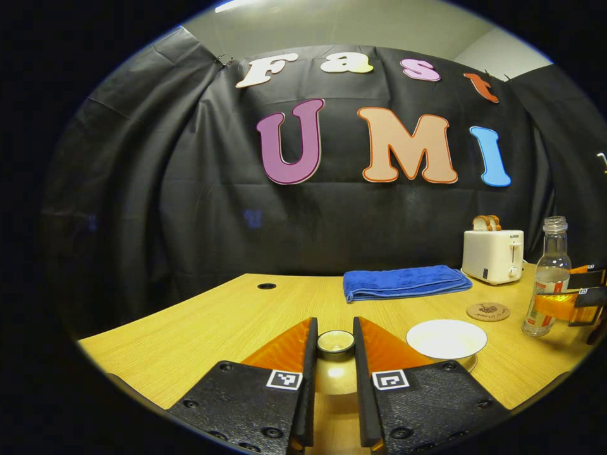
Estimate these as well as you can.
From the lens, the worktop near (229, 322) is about 304 millimeters away.
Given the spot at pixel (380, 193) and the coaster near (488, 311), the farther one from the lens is the spot at pixel (380, 193).
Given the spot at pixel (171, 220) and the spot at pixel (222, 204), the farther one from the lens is the spot at pixel (222, 204).
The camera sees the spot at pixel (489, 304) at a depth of 236 millimeters.
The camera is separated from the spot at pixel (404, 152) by 561 millimeters.
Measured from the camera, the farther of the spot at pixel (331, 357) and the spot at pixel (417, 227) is the spot at pixel (417, 227).
